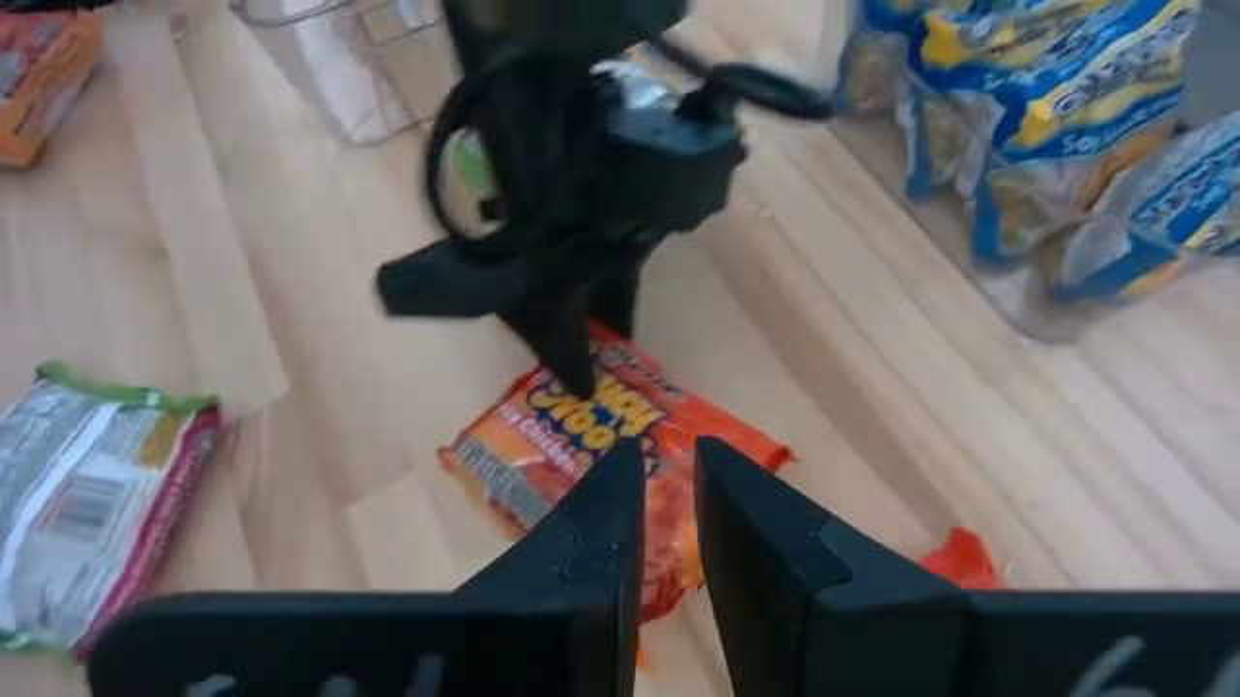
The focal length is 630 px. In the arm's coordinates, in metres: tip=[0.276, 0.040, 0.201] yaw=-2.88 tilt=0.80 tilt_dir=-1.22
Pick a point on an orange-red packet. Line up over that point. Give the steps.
Orange-red packet: pixel (545, 434)
Where the gripper would land: (676, 580)
Error right in the image ≈ -0.061 m
Error up in the image ≈ 0.064 m
Image right, in the arm's axes = (cos(yaw), sin(yaw)) = (cos(-2.88), sin(-2.88)) = (-0.966, -0.259)
Image up, in the arm's axes = (-sin(yaw), cos(yaw)) = (0.259, -0.966)
Move = error right · image right + error up · image up = -0.061 · (-0.966, -0.259) + 0.064 · (0.259, -0.966) = (0.076, -0.046) m
Target = tip + move = (0.276, 0.040) + (0.076, -0.046) = (0.352, -0.006) m
Distance to move = √(0.076² + (-0.046)²) = 0.089 m
Lined up before moving (within 0.02 m)? 0.089 ≥ 0.02, so no
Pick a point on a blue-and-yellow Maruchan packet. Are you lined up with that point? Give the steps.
Blue-and-yellow Maruchan packet: pixel (1165, 223)
Where the gripper would land: (676, 580)
Error right in the image ≈ 0.229 m
Error up in the image ≈ 0.146 m
Image right, in the arm's axes = (cos(yaw), sin(yaw)) = (cos(-2.88), sin(-2.88)) = (-0.966, -0.259)
Image up, in the arm's axes = (-sin(yaw), cos(yaw)) = (0.259, -0.966)
Move = error right · image right + error up · image up = 0.229 · (-0.966, -0.259) + 0.146 · (0.259, -0.966) = (-0.183, -0.200) m
Target = tip + move = (0.276, 0.040) + (-0.183, -0.200) = (0.093, -0.160) m
Distance to move = √((-0.183)² + (-0.200)²) = 0.271 m
Lined up (within 0.02 m)? 0.271 ≥ 0.02, so no
